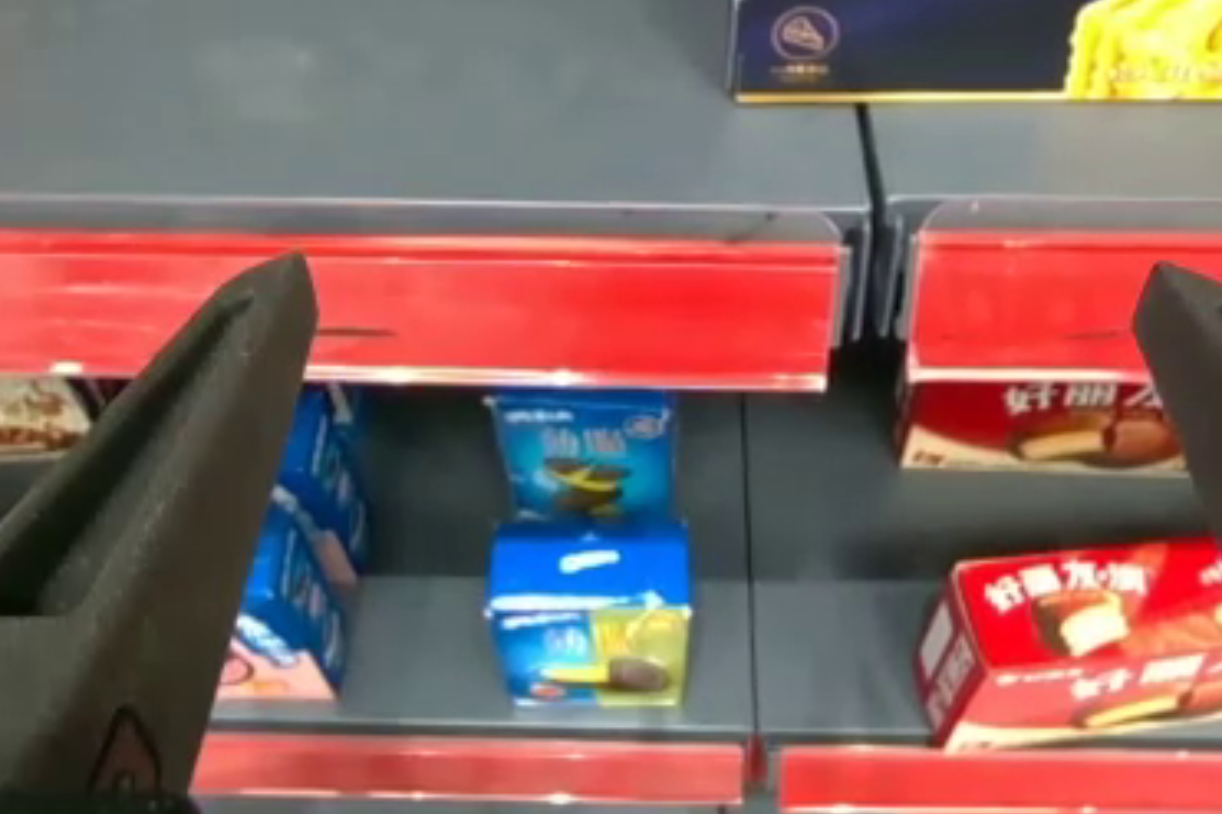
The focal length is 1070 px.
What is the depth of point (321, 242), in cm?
26.8
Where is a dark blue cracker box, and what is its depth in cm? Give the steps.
Position in the image: (584, 584)
Edge pixels: (489, 611), (690, 611)
Size in pixels = 690 - 489 = 201 px
Actual size ≈ 9.5 cm
Depth = focal length × actual size / size in pixels = 1070 × 9.5 / 201 = 50.6 cm
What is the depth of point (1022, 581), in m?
0.524
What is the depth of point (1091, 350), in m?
0.271
